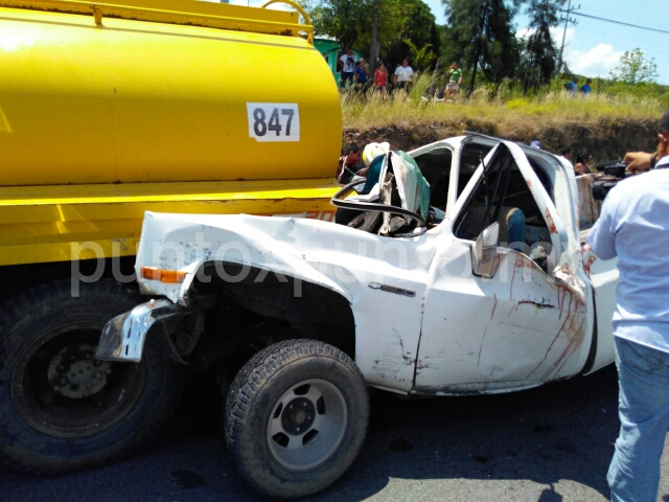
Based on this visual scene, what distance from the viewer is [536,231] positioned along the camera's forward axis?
4410mm

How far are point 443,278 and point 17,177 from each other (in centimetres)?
246

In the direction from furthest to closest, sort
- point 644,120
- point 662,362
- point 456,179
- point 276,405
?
point 644,120
point 456,179
point 276,405
point 662,362

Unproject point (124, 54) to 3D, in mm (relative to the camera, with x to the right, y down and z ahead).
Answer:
(-1279, -1196, 3518)

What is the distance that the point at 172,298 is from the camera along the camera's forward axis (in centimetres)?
298

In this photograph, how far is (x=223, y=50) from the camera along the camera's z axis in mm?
3928

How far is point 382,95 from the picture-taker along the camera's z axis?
12453mm

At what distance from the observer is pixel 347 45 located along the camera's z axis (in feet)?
61.3

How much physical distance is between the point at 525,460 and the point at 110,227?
2.90m

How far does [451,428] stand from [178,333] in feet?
6.46

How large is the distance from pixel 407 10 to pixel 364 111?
15948mm

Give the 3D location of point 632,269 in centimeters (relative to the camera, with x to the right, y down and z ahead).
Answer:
(135, 8, 261)

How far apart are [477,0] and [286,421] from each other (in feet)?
76.6

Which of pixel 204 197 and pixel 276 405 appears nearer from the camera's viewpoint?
pixel 276 405

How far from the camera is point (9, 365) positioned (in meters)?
3.08

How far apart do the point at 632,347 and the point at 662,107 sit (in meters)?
21.1

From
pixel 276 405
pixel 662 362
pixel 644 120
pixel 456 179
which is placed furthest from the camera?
pixel 644 120

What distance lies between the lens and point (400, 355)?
10.8 ft

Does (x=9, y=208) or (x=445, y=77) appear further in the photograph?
(x=445, y=77)

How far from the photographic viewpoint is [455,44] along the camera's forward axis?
2377 centimetres

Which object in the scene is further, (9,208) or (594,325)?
(594,325)

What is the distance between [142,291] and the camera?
3.09 meters

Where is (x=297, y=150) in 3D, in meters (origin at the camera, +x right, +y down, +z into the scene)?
(-0.26, -0.71, 4.06)
